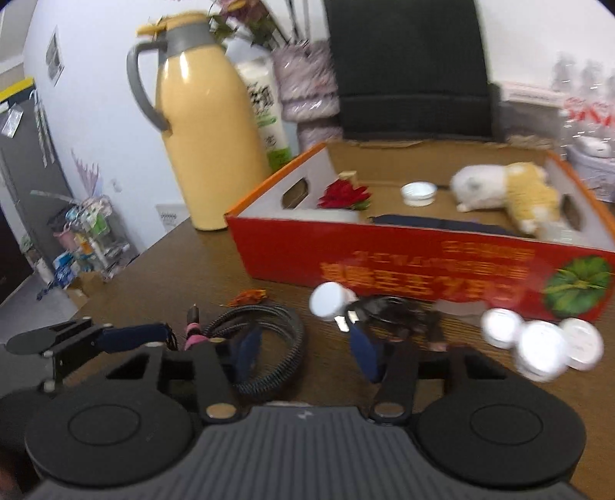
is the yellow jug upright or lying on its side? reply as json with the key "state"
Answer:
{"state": "upright"}
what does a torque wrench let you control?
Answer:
how tightly a bolt is turned
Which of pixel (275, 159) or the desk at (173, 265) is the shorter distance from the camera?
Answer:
the desk at (173, 265)
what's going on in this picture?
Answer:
a black gripper is in front of a brown table with a shallow red cardboard box, a coil of dark cord, some small round white items and a tall yellow jug on it.
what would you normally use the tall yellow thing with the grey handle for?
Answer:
holding and pouring drinks
